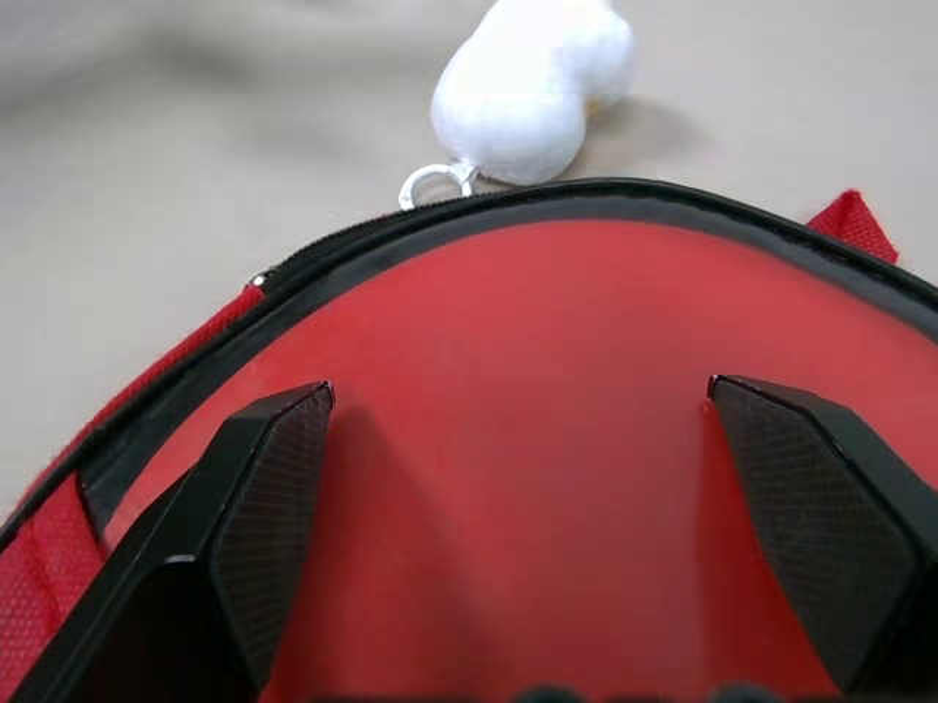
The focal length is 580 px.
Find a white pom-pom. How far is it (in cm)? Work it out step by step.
Pixel: (543, 65)
Edge pixels: (474, 34), (585, 123)
Size in pixels = √((585 − 474)² + (123 − 34)²) = 142 px
Actual size ≈ 3.9 cm
Distance from the camera = focal length × actual size / size in pixels = 580 × 3.9 / 142 = 15.9 cm
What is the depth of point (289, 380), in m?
0.111
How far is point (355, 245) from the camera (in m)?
0.129
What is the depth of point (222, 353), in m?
0.115
